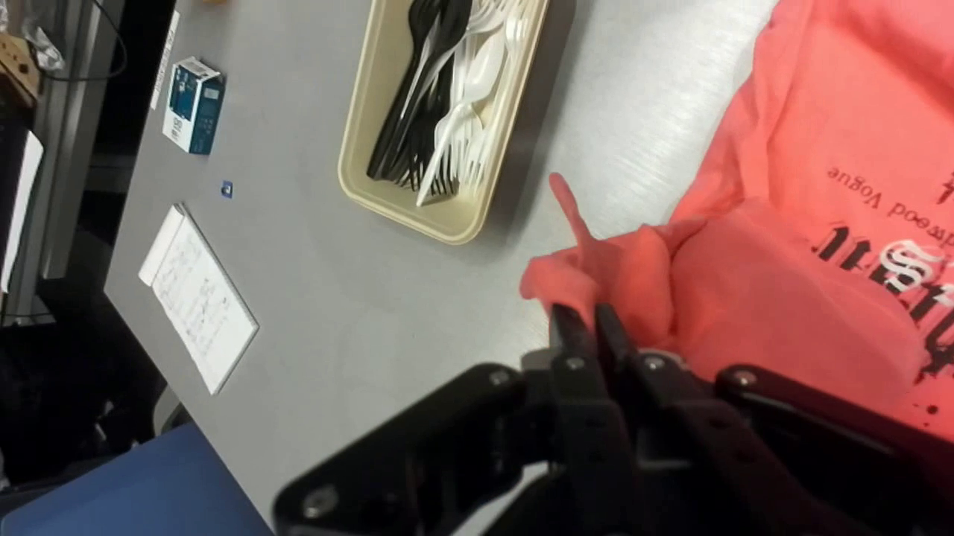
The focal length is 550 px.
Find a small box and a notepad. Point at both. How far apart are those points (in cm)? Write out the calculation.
Small box: pixel (193, 103), depth ≈ 61.5 cm
Notepad: pixel (201, 306), depth ≈ 68.1 cm
Gap across the image ≈ 23.4 cm
Depth gap = 68.1 - 61.5 = 6.6 cm
Straight-line distance = √(gap across the image² + depth gap²) = √(23.4² + 6.6²) = 24.3 cm
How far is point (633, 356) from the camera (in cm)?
13.2
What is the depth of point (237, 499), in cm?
75.7
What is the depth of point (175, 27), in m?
0.668
